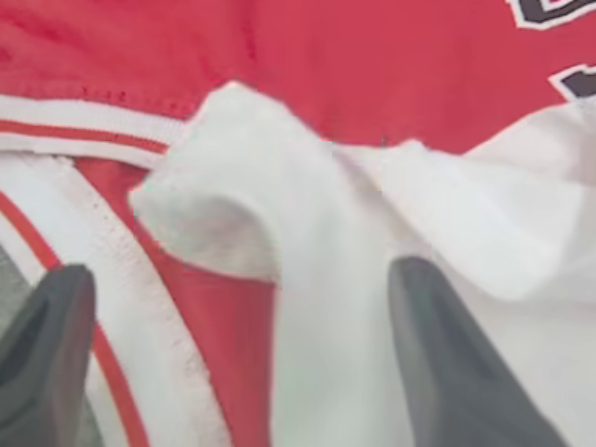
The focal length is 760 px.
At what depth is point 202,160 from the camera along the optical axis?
134 mm

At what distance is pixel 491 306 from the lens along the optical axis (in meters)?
0.133

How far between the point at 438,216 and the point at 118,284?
0.068 m

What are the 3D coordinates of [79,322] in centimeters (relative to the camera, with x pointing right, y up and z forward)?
(-2.7, -1.2, 9.6)

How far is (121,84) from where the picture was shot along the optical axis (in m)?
0.192

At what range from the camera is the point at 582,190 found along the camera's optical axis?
0.134 meters

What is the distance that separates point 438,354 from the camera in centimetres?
8.3

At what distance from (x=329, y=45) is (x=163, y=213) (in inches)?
3.27

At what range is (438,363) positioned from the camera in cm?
8.2

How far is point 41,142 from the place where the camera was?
0.592 feet

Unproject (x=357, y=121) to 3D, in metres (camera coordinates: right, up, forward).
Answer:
(0.015, 0.025, 0.187)

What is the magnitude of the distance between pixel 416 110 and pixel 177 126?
5.9 centimetres

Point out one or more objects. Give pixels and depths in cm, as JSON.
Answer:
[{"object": "puffy white sleeve", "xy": [500, 208], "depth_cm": 13.5}]

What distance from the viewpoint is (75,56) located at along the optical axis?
0.658 ft
